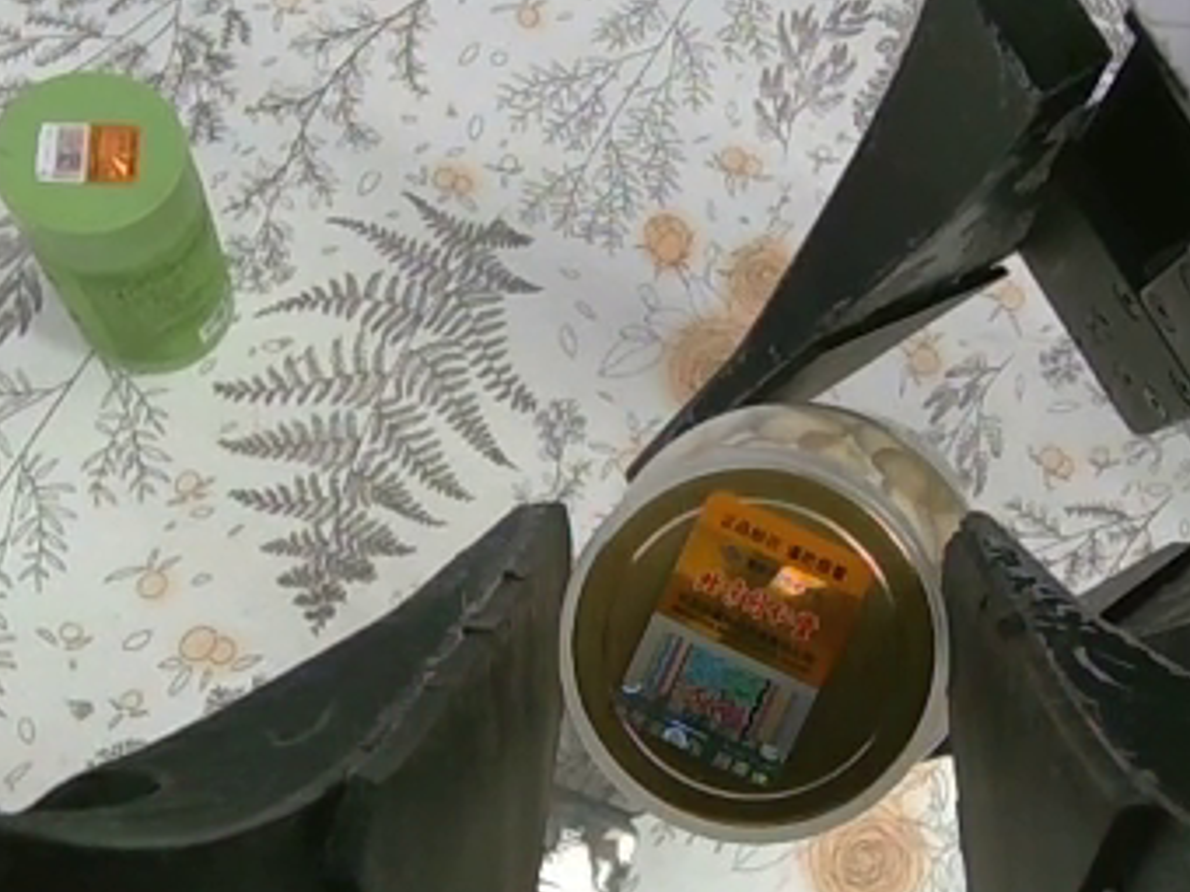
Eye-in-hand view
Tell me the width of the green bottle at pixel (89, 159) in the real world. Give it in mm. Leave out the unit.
47
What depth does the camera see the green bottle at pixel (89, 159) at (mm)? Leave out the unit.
360
